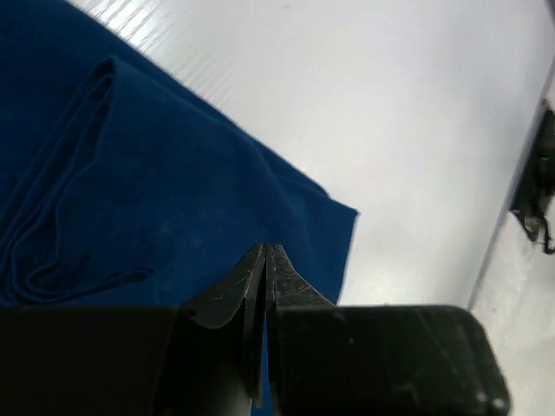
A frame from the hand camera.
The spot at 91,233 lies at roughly 16 cm from the camera.
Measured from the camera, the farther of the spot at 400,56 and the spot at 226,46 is the spot at 400,56.
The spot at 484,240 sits 40 cm from the camera.
